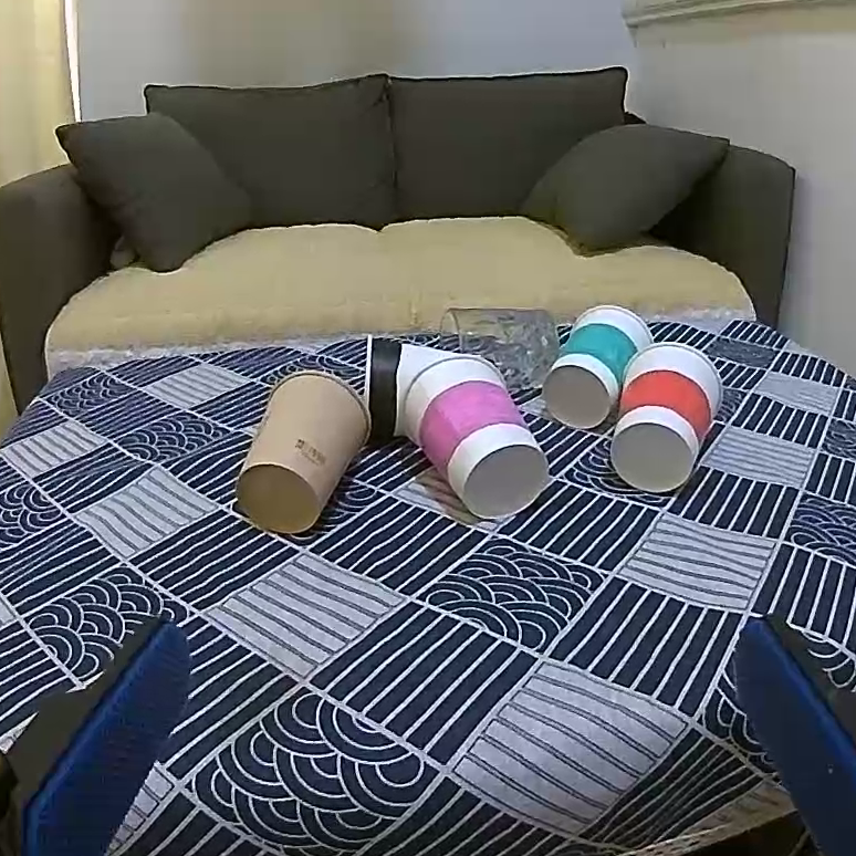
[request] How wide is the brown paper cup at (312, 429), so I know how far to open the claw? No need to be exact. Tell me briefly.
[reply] 0.06 m wide.
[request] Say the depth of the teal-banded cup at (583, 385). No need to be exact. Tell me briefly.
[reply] About 0.49 m from the camera.
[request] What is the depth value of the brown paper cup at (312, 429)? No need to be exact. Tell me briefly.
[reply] 0.39 m.
